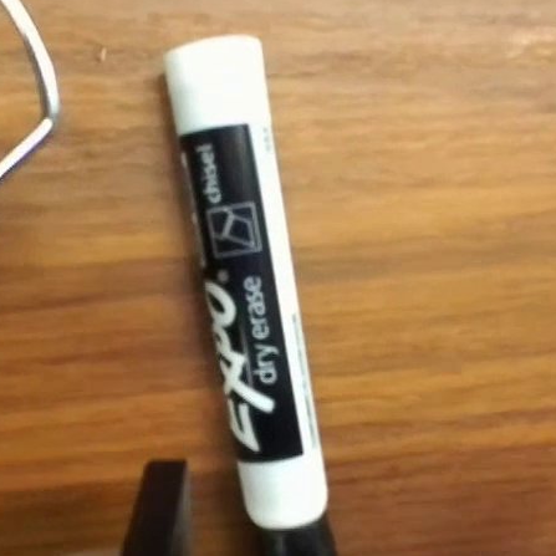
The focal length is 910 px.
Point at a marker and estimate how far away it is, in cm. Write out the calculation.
Location: (213, 66)
Endpoints: (217, 352), (303, 339)
Apparent span = sqrt((303 - 217)**2 + (352 - 339)**2) = 87 px
Actual span ~ 1.6 cm
Distance = focal length * actual span / apparent span = 910 * 1.6 / 87 = 16.7 cm
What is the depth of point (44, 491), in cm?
18.3
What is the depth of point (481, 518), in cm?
19.9
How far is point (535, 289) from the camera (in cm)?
19.3
